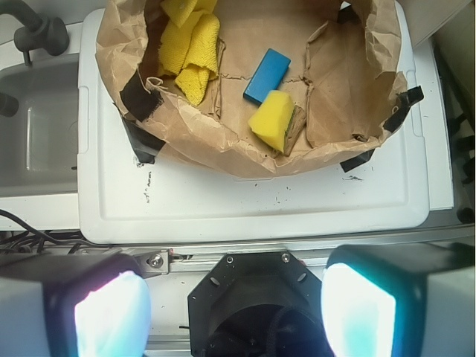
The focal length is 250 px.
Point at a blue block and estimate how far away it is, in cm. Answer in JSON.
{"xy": [266, 75], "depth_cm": 27.1}
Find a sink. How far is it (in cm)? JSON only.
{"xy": [37, 134], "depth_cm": 32.7}
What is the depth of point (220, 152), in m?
0.164
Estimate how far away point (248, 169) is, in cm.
17.0
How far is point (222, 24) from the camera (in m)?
0.285
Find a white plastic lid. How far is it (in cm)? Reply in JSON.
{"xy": [259, 200], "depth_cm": 27.9}
